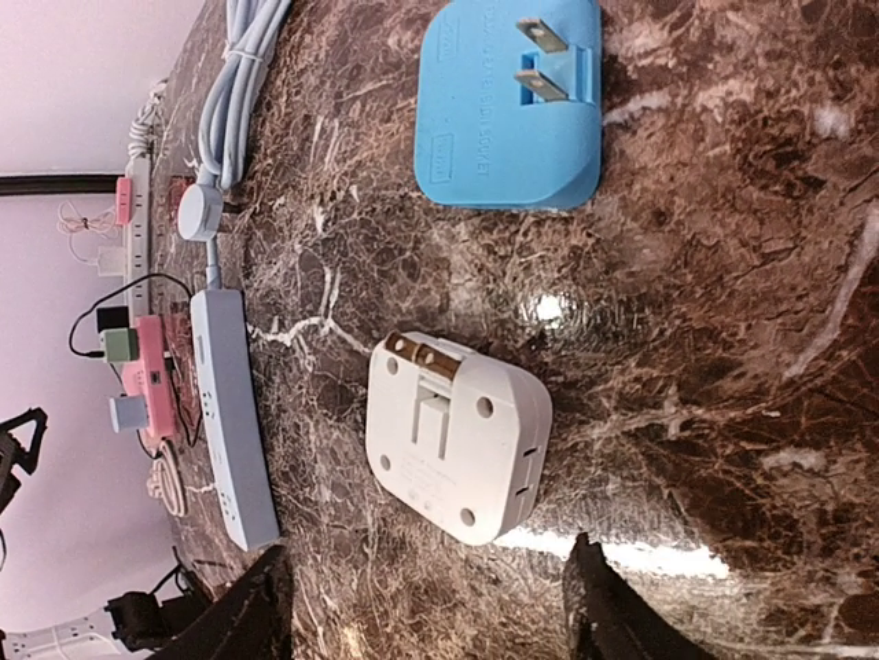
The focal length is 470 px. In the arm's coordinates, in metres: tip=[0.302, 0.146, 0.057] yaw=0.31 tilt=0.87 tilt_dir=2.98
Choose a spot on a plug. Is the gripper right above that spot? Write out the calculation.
Plug: pixel (508, 120)
Spot straight below the gripper: (555, 498)
Gap right in the picture ~ -0.004 m
Gap up in the picture ~ 0.103 m
Picture right, in the arm's axes = (cos(yaw), sin(yaw)) = (cos(0.31), sin(0.31)) = (0.952, 0.305)
Picture up, in the arm's axes = (-sin(yaw), cos(yaw)) = (-0.305, 0.952)
Move = gap right * picture right + gap up * picture up = -0.004 * (0.952, 0.305) + 0.103 * (-0.305, 0.952) = (-0.035, 0.097) m
Target = tip + move = (0.302, 0.146) + (-0.035, 0.097) = (0.267, 0.243) m
Distance to move = sqrt((-0.035)**2 + 0.097**2) = 0.103 m
Lined up (within 0.02 m)? 0.103 >= 0.02, so no
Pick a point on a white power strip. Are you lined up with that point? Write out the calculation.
White power strip: pixel (217, 308)
Spot straight below the gripper: (555, 498)
Gap right in the picture ~ -0.226 m
Gap up in the picture ~ 0.050 m
Picture right, in the arm's axes = (cos(yaw), sin(yaw)) = (cos(0.31), sin(0.31)) = (0.952, 0.305)
Picture up, in the arm's axes = (-sin(yaw), cos(yaw)) = (-0.305, 0.952)
Move = gap right * picture right + gap up * picture up = -0.226 * (0.952, 0.305) + 0.050 * (-0.305, 0.952) = (-0.230, -0.021) m
Target = tip + move = (0.302, 0.146) + (-0.230, -0.021) = (0.072, 0.125) m
Distance to move = sqrt((-0.230)**2 + (-0.021)**2) = 0.231 m
Lined up (within 0.02 m)? 0.231 >= 0.02, so no
